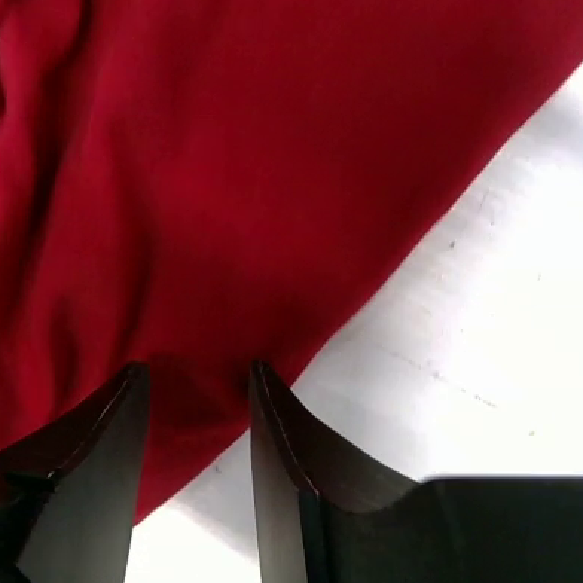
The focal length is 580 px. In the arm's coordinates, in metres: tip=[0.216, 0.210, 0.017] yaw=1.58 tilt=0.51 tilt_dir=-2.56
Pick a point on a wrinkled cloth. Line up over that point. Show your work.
Wrinkled cloth: at (37, 170)
Going straight down, the gripper lands at: (197, 378)
Error right in the picture ≈ -0.040 m
Error up in the picture ≈ 0.050 m
Picture right, in the arm's axes = (cos(yaw), sin(yaw)) = (cos(1.58), sin(1.58)) = (-0.009, 1.000)
Picture up, in the arm's axes = (-sin(yaw), cos(yaw)) = (-1.000, -0.009)
Move = error right × picture right + error up × picture up = -0.040 × (-0.009, 1.000) + 0.050 × (-1.000, -0.009) = (-0.050, -0.040) m
New position = tip + move = (0.216, 0.210) + (-0.050, -0.040) = (0.166, 0.170) m
Distance to move = √((-0.050)² + (-0.040)²) = 0.064 m
Lined up before the move (within 0.02 m)? 0.064 ≥ 0.02, so no
